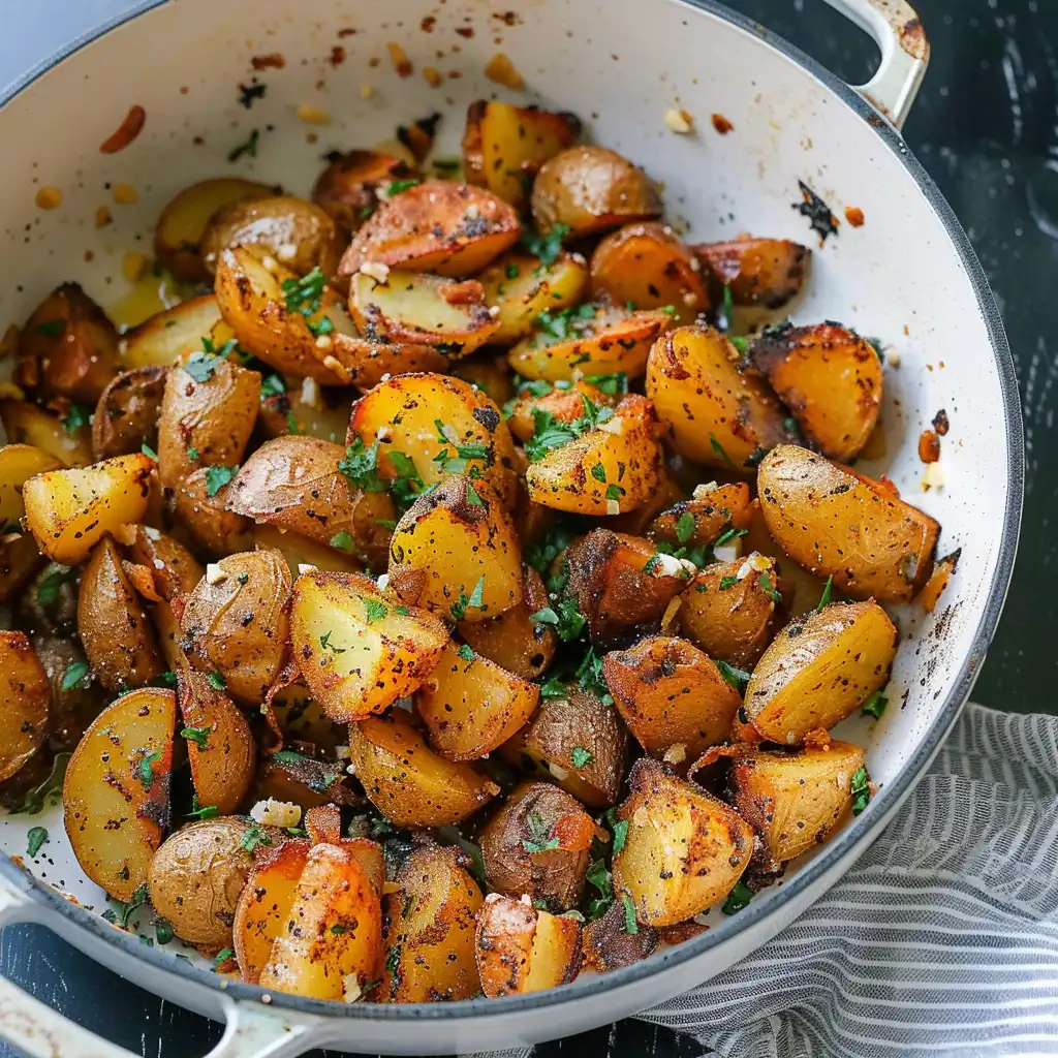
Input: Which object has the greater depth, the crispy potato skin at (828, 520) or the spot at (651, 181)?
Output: The spot at (651, 181), it's more distant.
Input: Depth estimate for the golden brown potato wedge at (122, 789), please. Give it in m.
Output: Its depth is about 0.477 m.
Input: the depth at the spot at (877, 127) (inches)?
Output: Approximately 19.9 in.
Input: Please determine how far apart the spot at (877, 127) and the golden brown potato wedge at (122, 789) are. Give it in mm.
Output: Approximately 264 mm.
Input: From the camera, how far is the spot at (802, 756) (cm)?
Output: Close to 47.5 cm.
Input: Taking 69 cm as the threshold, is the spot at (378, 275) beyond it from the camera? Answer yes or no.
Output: no
